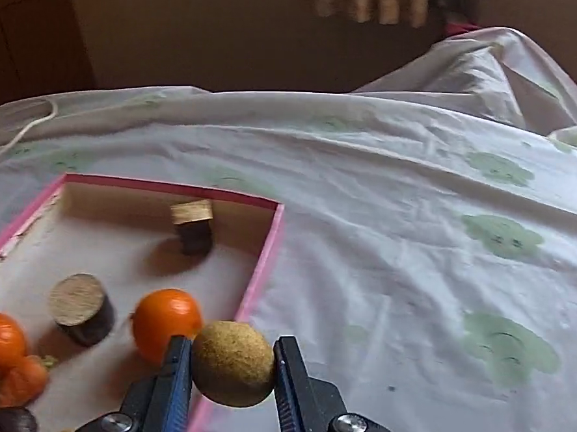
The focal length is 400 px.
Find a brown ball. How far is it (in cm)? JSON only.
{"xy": [231, 358], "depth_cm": 10.4}
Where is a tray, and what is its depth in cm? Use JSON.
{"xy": [108, 227], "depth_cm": 29.6}
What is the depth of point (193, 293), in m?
0.240
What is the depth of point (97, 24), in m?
1.430
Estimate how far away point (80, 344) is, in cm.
21.5
